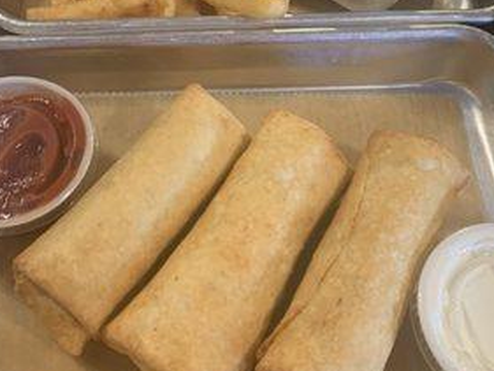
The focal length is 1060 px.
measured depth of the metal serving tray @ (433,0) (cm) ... 47.2
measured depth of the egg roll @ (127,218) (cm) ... 38.5
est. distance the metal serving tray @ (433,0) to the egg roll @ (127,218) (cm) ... 17.9
